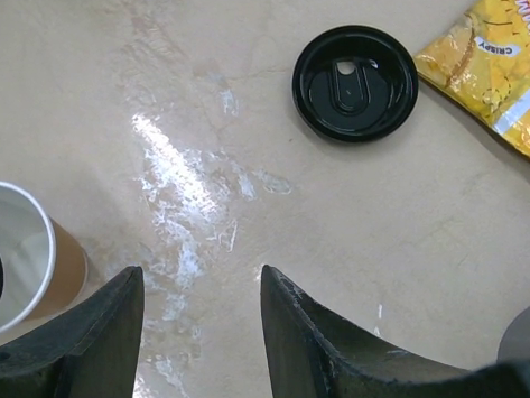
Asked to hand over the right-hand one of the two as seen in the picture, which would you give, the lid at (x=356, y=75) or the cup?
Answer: The lid
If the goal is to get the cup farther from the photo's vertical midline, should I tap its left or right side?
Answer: Right
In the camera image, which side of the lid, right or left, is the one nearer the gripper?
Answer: Left
